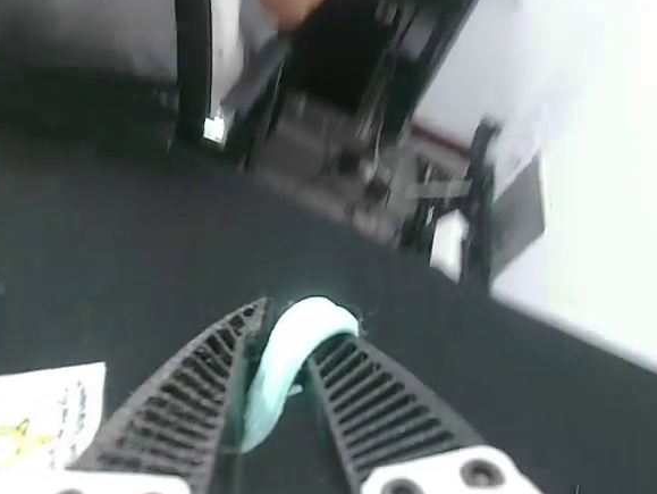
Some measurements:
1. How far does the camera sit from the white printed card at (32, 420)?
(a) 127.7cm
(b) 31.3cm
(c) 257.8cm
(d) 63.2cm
b
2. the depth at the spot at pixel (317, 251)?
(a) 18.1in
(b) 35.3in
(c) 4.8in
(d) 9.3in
a
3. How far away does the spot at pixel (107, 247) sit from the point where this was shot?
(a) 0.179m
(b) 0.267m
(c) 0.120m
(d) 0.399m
d
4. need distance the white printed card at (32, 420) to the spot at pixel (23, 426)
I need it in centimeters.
0.5cm
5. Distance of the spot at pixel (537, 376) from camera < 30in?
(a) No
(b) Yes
b
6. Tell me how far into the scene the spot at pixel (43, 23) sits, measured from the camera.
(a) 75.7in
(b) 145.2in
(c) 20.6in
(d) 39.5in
c
